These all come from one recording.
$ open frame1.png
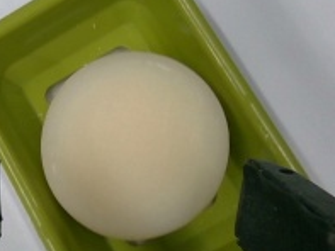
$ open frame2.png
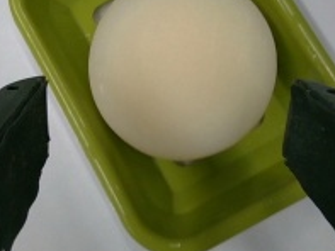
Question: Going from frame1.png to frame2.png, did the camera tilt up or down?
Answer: Down

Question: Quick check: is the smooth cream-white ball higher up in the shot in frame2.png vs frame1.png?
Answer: Yes

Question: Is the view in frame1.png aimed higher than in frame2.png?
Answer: Yes

